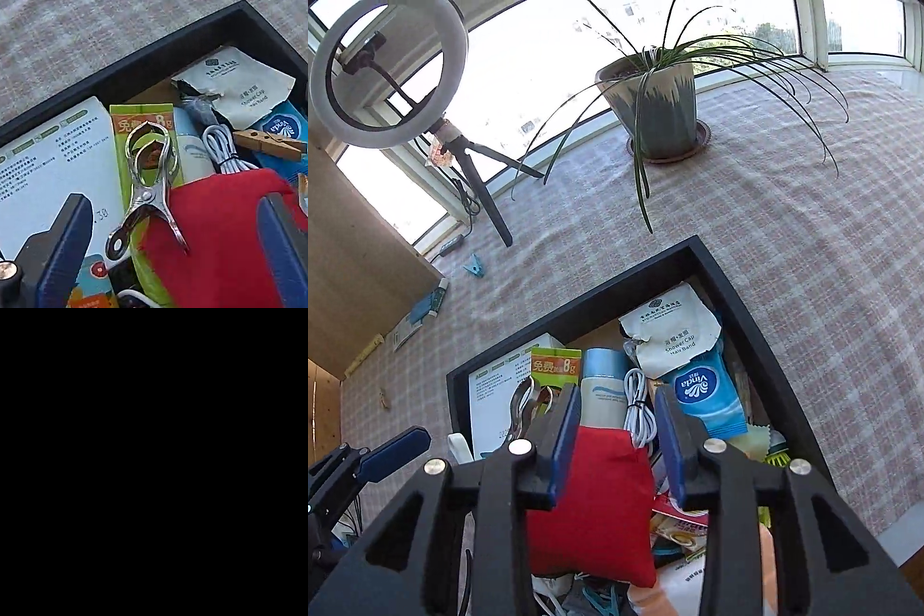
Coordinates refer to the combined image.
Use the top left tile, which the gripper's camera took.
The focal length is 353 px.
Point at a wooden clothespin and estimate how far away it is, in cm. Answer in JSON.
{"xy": [271, 144], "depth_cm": 26.3}
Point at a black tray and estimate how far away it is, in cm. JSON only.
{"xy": [91, 86], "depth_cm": 26.7}
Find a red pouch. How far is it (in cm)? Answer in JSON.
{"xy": [223, 269], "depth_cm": 18.2}
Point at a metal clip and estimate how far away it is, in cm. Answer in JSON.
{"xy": [148, 183], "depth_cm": 22.7}
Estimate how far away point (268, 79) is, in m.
0.312
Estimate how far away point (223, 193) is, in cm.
20.9
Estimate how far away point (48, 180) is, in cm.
23.2
